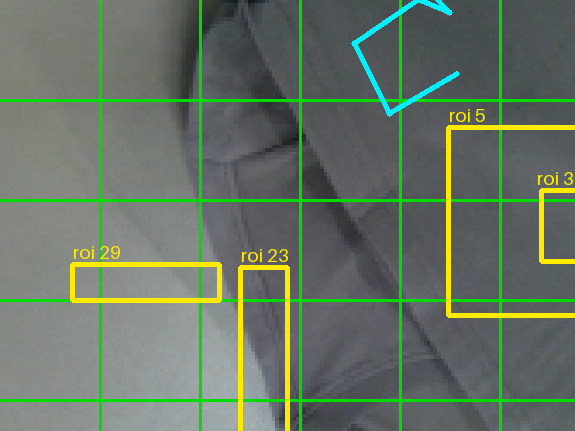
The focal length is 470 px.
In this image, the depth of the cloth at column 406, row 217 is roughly 23 cm.
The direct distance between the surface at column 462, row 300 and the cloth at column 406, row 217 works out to 6 cm.
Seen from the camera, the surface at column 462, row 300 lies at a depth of 25 cm.
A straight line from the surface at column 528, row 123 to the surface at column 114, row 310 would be 22 cm long.
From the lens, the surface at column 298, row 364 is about 24 cm away.
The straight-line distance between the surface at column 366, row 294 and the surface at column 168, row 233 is 10 cm.
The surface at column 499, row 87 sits 23 cm from the camera.
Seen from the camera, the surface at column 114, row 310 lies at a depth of 21 cm.
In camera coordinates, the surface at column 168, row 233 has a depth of 21 cm.
